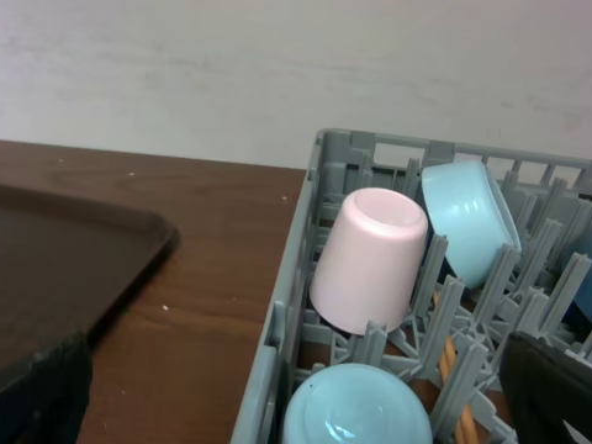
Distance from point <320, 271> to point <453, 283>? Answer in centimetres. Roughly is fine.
9 cm
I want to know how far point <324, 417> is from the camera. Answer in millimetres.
155 mm
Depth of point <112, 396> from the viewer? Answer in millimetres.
269 mm
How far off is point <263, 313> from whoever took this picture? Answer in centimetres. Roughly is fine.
35 cm
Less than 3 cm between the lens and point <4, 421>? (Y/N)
N
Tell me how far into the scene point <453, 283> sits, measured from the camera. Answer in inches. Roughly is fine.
10 in
